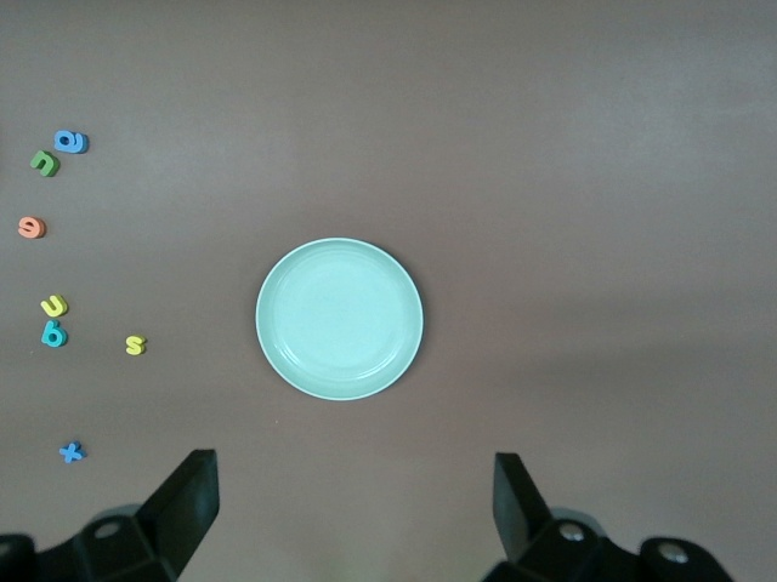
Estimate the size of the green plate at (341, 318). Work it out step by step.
True size ~ 20.1 cm
Edges: (255, 319), (424, 319)
Apparent size = 424 - 255 = 169 px
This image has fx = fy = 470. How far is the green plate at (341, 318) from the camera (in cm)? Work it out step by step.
Distance from the camera = focal length * true size / apparent size = 470 * 20.1 / 169 = 55.9 cm
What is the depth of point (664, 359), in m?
0.581
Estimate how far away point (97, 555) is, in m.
0.098
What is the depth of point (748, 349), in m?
0.576
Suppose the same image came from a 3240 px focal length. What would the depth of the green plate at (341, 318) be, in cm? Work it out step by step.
Distance from the camera = focal length * true size / apparent size = 3240 * 20.1 / 169 = 385.3 cm
